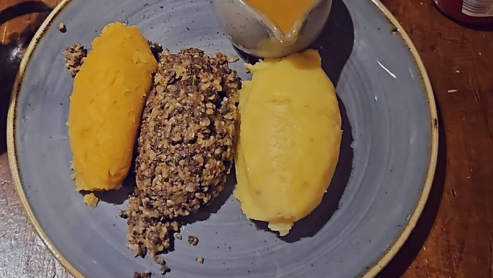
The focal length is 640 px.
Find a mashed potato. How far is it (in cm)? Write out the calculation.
Location: (286, 139)
Edge pixels: (279, 234), (297, 53)
Span in the image = sqrt((297 - 279)^2 + (234 - 53)^2) = 182 px
Actual span: about 11.4 cm
Depth = focal length * actual span / span in the image = 640 * 11.4 / 182 = 40.1 cm
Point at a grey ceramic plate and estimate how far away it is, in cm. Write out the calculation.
Location: (226, 235)
Edge pixels: (11, 102), (422, 199)
Span in the image = sqrt((422 - 11)^2 + (199 - 102)^2) = 422 px
Actual span: about 27.4 cm
Depth = focal length * actual span / span in the image = 640 * 27.4 / 422 = 41.6 cm
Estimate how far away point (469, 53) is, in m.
0.46
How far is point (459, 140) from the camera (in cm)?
43.8
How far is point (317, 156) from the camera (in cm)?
39.0
